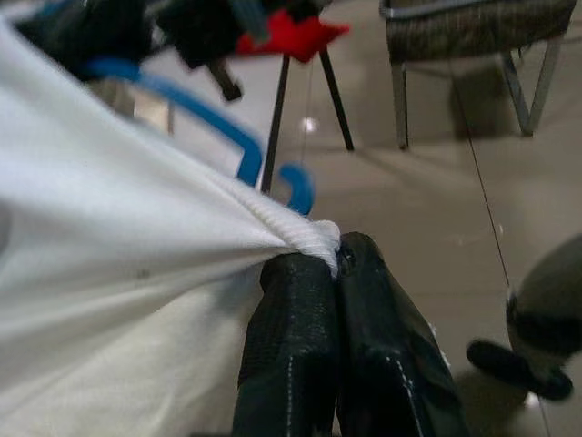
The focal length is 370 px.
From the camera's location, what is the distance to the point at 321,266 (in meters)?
0.07

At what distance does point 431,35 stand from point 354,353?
3.235 feet

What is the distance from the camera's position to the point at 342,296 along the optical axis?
70mm

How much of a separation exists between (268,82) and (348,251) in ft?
1.23

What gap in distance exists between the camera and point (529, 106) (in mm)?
1119

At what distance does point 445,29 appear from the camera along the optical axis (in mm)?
861

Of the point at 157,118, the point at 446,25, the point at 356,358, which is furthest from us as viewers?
the point at 446,25

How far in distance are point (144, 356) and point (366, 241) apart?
67mm

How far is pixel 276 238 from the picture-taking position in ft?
0.27

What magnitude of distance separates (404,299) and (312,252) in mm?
21

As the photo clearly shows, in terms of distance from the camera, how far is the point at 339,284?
74 millimetres

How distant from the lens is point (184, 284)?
0.09 m

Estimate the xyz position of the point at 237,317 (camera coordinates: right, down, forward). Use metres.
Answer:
(-0.013, 0.024, 0.088)

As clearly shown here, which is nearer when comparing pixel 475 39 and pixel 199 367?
pixel 199 367

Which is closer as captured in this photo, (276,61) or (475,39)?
(276,61)

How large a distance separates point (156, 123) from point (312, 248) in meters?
0.37

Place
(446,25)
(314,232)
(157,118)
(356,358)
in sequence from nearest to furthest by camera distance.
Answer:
1. (356,358)
2. (314,232)
3. (157,118)
4. (446,25)

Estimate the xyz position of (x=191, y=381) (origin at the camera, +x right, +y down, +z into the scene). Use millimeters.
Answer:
(-26, 41, 93)

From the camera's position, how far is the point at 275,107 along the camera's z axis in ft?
1.28

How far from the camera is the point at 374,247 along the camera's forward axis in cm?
8.3

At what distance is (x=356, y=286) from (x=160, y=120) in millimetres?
388

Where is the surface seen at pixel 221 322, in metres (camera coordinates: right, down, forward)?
(-0.018, 0.025, 0.089)
